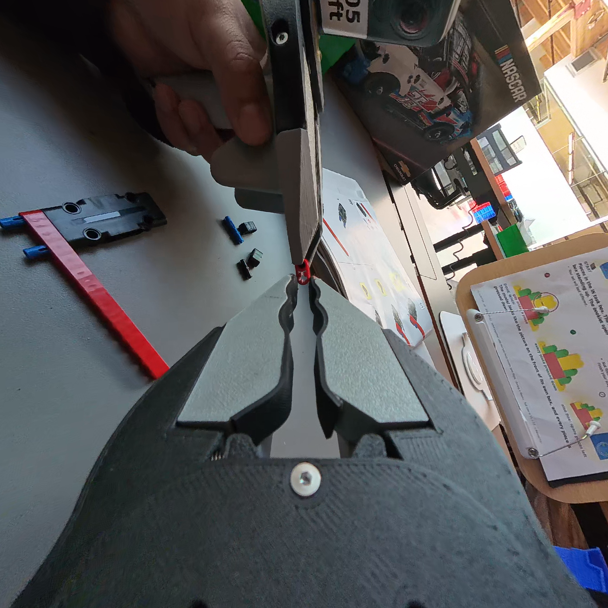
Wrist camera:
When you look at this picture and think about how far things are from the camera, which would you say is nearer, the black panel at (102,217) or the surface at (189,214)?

the black panel at (102,217)

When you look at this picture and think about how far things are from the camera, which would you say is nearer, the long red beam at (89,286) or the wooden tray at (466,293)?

the long red beam

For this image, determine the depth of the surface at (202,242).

19.2 centimeters

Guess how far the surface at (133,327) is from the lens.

13.7 centimeters

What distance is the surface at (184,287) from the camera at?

17.1 centimeters

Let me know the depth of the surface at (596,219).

483.2 centimeters

